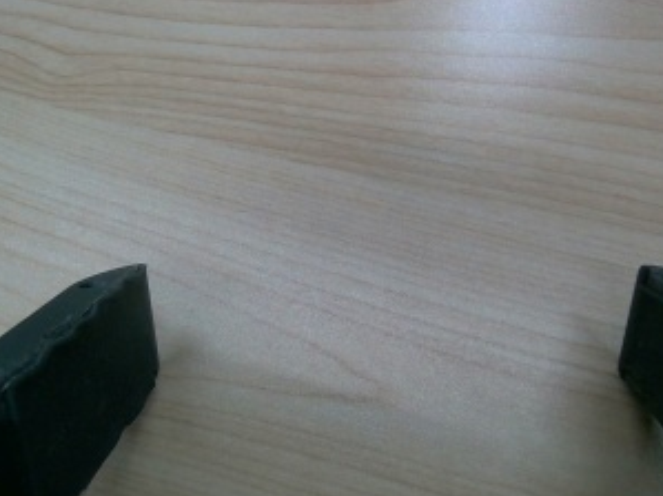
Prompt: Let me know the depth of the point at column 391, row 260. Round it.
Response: 0.11 meters

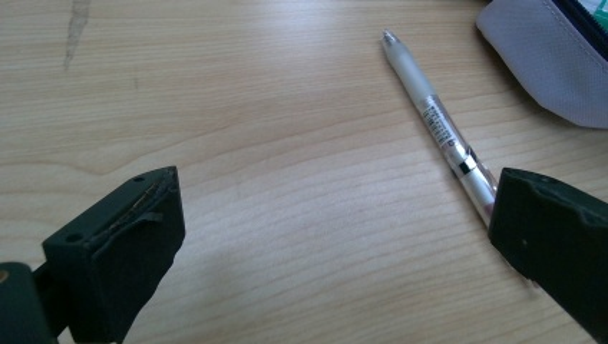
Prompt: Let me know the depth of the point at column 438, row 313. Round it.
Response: 0.12 meters

